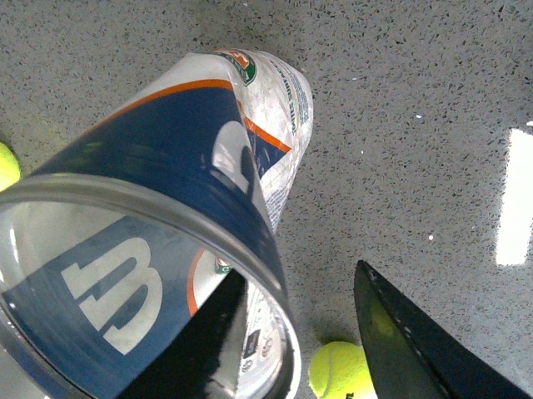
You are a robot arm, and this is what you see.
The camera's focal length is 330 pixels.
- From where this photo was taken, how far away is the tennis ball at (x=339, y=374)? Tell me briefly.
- Roughly 32.7cm.
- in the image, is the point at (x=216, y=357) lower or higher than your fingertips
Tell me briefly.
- The point at (x=216, y=357) is lower in the image.
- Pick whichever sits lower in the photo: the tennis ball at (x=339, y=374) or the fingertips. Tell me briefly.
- In the photo, the tennis ball at (x=339, y=374) appears lower than the fingertips.
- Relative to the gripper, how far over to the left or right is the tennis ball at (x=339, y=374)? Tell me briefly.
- Best guess: 6.4cm right.
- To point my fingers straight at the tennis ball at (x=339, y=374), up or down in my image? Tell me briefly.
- Needs to go down.
